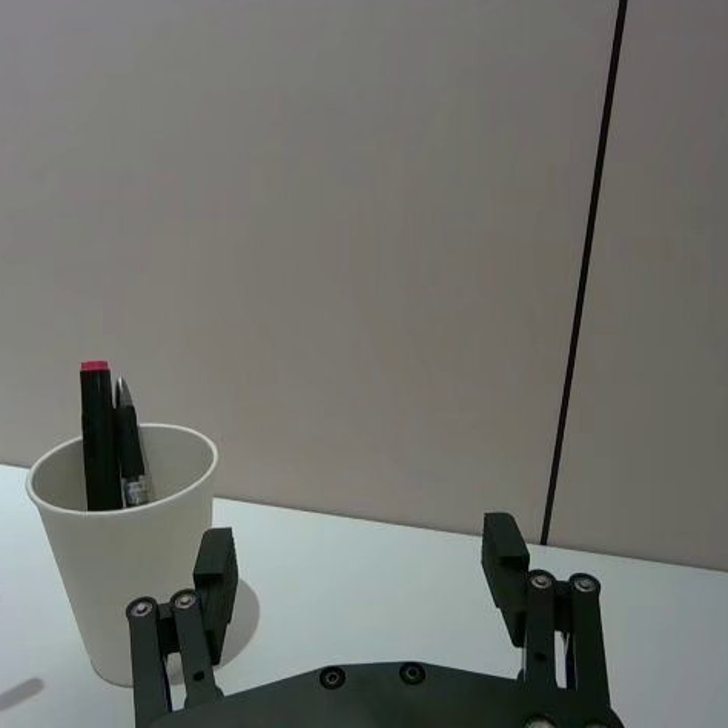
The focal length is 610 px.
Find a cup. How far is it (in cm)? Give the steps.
Location: (125, 555)
Edges: (62, 576), (210, 522)
Apparent size = sqrt((210 - 62)**2 + (576 - 522)**2) = 158 px
True size ~ 7.2 cm
Depth = focal length * true size / apparent size = 610 * 7.2 / 158 = 27.8 cm
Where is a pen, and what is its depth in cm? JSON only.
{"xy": [128, 435], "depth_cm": 32.9}
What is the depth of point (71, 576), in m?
0.282
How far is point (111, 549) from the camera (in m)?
0.267
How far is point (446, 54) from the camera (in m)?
0.340
